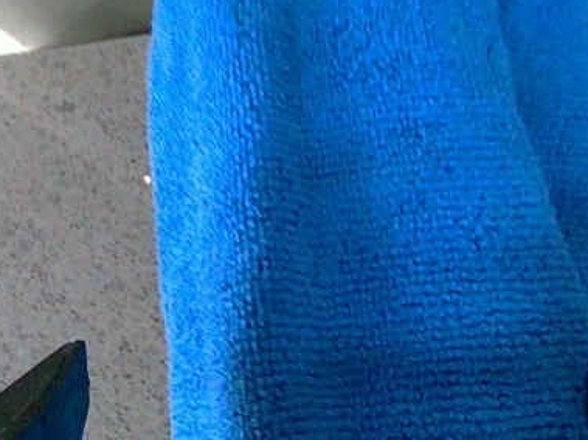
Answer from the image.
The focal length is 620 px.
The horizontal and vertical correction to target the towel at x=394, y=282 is 1.3 cm right and 0.7 cm up.
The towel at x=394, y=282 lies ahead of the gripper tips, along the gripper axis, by 1.5 cm.
